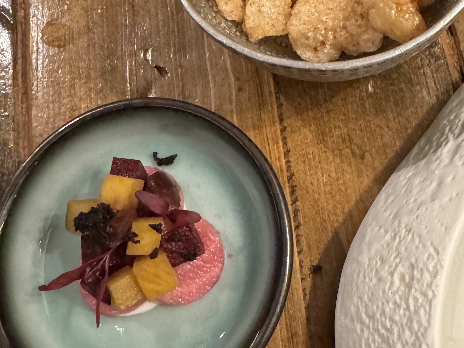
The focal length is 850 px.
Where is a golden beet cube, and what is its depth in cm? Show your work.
Pixel: (155, 275)
Opposite edges: (142, 255), (165, 292)
Size in the image = sqrt((165 - 142)**2 + (292 - 255)**2) = 44 px
Actual size ~ 1.8 cm
Depth = focal length * actual size / size in the image = 850 * 1.8 / 44 = 34.8 cm
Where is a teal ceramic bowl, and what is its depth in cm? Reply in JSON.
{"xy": [158, 336], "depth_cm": 35.5}
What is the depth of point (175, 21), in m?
0.41
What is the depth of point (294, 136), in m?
0.39
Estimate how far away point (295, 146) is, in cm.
38.5
